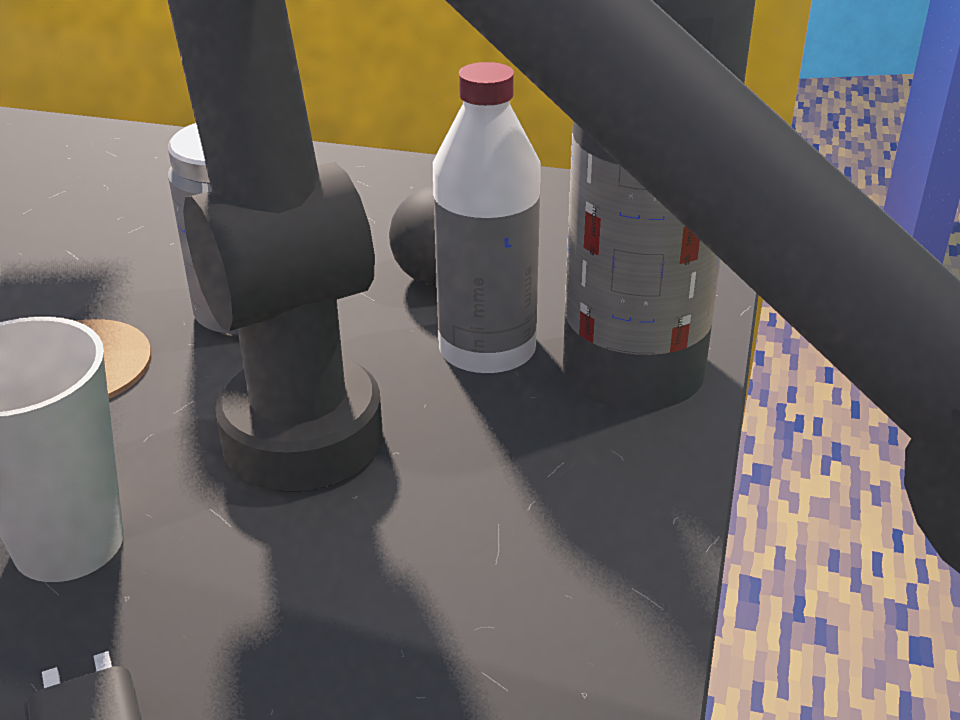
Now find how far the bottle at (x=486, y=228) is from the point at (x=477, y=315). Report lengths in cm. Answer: ~5.9 centimeters.
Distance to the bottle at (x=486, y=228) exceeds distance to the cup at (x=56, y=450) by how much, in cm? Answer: ~13.2 centimeters.
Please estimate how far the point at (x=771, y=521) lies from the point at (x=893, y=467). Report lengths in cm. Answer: ~28.0 centimeters.
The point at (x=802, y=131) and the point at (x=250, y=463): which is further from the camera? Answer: The point at (x=802, y=131).
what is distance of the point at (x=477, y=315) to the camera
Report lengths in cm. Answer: ~67.3 centimeters.
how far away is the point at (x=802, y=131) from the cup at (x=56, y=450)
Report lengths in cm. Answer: ~296.7 centimeters.
